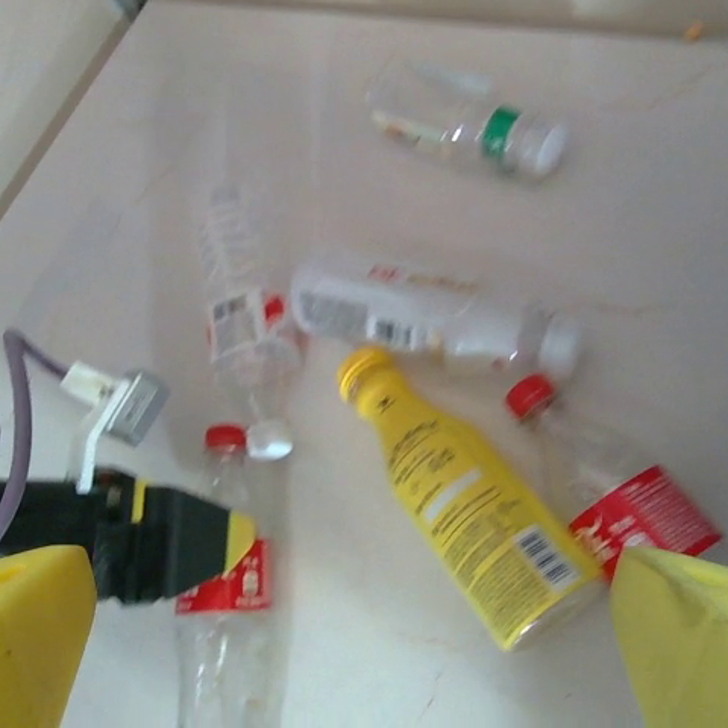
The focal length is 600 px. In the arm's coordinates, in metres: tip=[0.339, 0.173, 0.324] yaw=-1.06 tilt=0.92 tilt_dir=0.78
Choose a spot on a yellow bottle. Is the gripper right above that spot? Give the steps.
Yellow bottle: at (463, 493)
Going straight down, the gripper lands at: (505, 607)
Gap right in the picture ~ -0.016 m
Gap up in the picture ~ 0.059 m
Picture right, in the arm's axes = (cos(yaw), sin(yaw)) = (cos(-1.06), sin(-1.06)) = (0.489, -0.872)
Picture up, in the arm's axes = (-sin(yaw), cos(yaw)) = (0.872, 0.489)
Move = gap right * picture right + gap up * picture up = -0.016 * (0.489, -0.872) + 0.059 * (0.872, 0.489) = (0.044, 0.043) m
Target = tip + move = (0.339, 0.173) + (0.044, 0.043) = (0.383, 0.216) m
Distance to move = sqrt(0.044**2 + 0.043**2) = 0.062 m
Lined up (within 0.02 m)? 0.062 >= 0.02, so no
